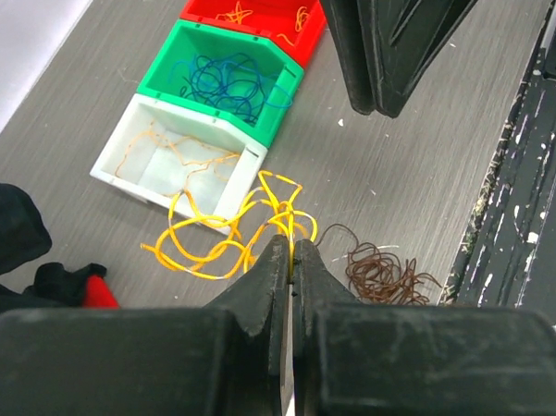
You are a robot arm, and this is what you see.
To place the green bin at [165, 60] at the horizontal centre of the image, should we move it left or right? Answer: right
When the white bin at [199, 126] is moved to the green bin at [165, 60], is the motion up or down in the image? Answer: up
